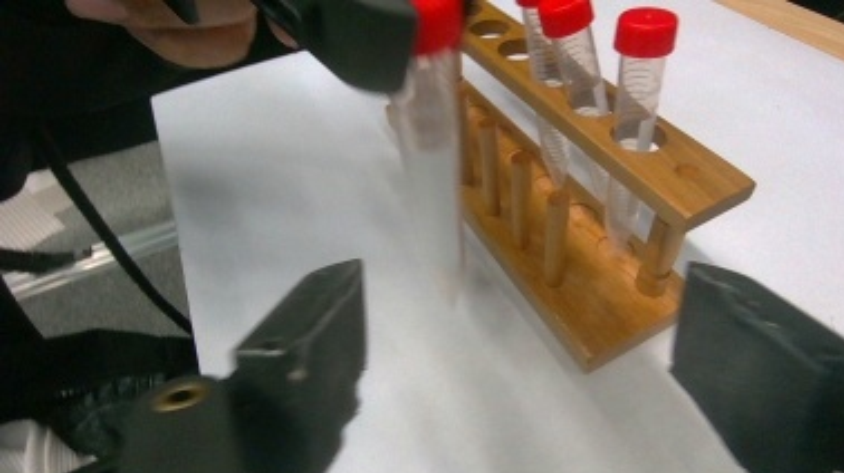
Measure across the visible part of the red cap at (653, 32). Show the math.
True size ~ 1.9 cm
Edge pixels: (617, 32), (675, 32)
Size in the image = 675 - 617 = 58 px
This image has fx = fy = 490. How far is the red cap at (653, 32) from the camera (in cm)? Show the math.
Distance = focal length * true size / size in the image = 490 * 1.9 / 58 = 16.1 cm
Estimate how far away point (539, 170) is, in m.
0.298
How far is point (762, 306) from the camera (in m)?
0.079
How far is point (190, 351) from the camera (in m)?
0.327
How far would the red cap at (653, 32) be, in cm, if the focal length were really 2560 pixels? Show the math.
Distance = focal length * true size / size in the image = 2560 * 1.9 / 58 = 83.9 cm
